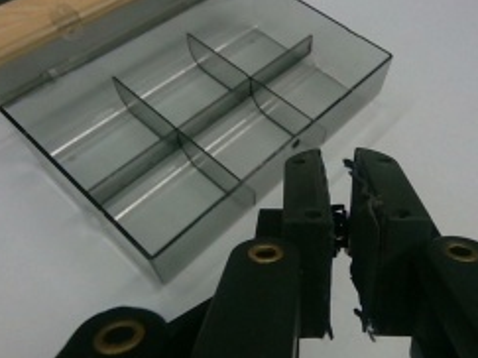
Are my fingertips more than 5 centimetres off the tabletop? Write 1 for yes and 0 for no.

1

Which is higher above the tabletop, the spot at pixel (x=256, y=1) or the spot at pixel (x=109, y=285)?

The spot at pixel (x=256, y=1)

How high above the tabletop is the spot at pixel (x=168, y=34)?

3.1 centimetres

